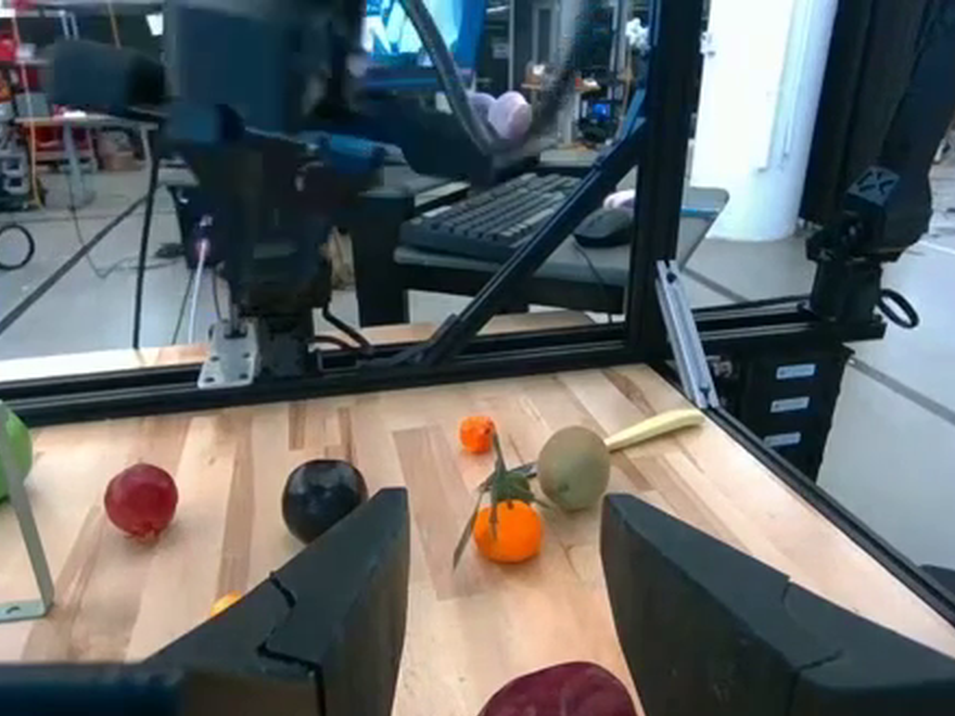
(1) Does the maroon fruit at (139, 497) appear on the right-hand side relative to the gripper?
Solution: nope
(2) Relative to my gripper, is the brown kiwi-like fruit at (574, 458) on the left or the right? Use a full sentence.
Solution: The brown kiwi-like fruit at (574, 458) is positioned to the gripper's right.
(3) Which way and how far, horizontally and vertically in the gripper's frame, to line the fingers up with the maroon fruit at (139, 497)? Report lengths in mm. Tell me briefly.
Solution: You'd move 213 millimetres to the left and 168 millimetres down.
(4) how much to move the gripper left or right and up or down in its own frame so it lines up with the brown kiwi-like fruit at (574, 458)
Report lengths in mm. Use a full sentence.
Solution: The gripper should go 79 millimetres to the right and 151 millimetres down.
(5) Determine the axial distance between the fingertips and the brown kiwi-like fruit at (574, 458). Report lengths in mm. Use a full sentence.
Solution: Along the gripper's pointing direction, the brown kiwi-like fruit at (574, 458) lies ahead of the fingertips by 346 millimetres.
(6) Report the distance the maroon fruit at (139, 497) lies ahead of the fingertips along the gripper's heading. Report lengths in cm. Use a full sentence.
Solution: The gripper's remaining advance to be level with the maroon fruit at (139, 497) is 31.9 centimetres.
